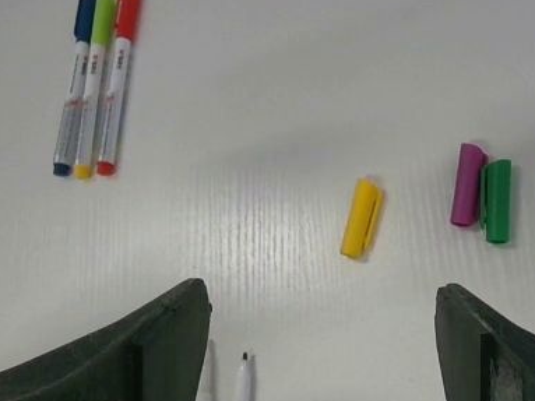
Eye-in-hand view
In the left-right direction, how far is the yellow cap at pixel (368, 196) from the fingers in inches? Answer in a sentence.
Seen from the wrist camera, the yellow cap at pixel (368, 196) is offset from the fingertips by 0.6 inches to the right.
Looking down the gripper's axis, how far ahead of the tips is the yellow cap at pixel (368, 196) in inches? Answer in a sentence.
The yellow cap at pixel (368, 196) lies ahead of the gripper tips, along the gripper axis, by 4.6 inches.
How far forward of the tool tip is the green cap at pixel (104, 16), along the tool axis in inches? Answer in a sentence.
Ignoring sideways offset, the green cap at pixel (104, 16) is ahead of the fingertips along the gripper's axis by 11.3 inches.
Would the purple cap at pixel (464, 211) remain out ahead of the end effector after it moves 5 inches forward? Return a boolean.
false
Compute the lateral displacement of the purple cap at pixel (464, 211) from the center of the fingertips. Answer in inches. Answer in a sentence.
Relative to the jaws, the side-to-side position of the purple cap at pixel (464, 211) is 2.5 inches to the right.
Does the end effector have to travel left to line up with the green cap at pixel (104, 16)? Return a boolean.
true
